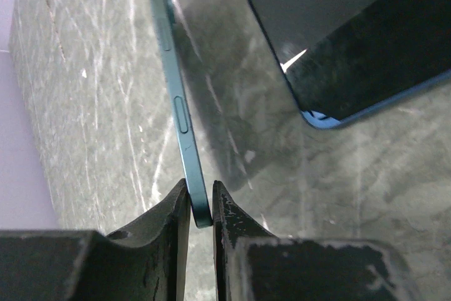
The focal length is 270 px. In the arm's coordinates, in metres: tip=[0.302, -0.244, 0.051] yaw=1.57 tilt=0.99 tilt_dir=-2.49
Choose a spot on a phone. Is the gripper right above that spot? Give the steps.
Phone: at (363, 50)
Spot straight below the gripper: (243, 172)
Gap right in the image ≈ 0.068 m
Gap up in the image ≈ 0.065 m
Image right, in the arm's axes = (cos(yaw), sin(yaw)) = (cos(1.57), sin(1.57)) = (0.001, 1.000)
Image up, in the arm's axes = (-sin(yaw), cos(yaw)) = (-1.000, 0.001)
Move = gap right × image right + gap up × image up = 0.068 × (0.001, 1.000) + 0.065 × (-1.000, 0.001) = (-0.065, 0.068) m
New position = tip + move = (0.302, -0.244) + (-0.065, 0.068) = (0.237, -0.176) m
Distance to move = √((-0.065)² + 0.068²) = 0.094 m
Lined up (within 0.02 m)? 0.094 ≥ 0.02, so no
